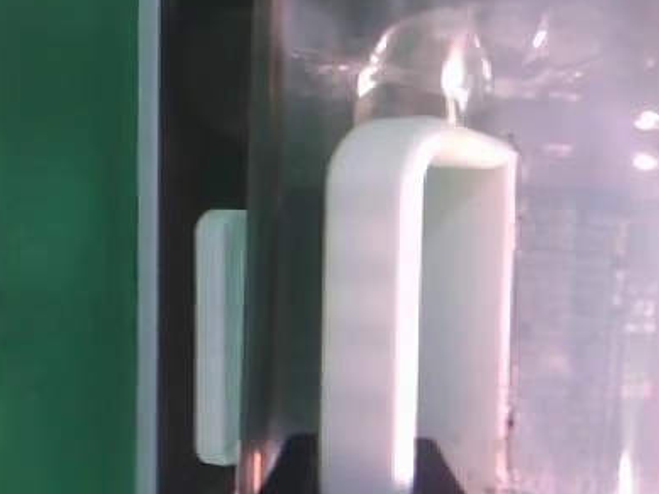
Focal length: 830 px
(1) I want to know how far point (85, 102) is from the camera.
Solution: 34.7 centimeters
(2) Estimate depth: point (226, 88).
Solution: 35.3 centimeters
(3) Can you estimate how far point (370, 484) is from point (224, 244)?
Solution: 23.2 centimeters
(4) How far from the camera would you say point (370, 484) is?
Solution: 9.6 centimeters
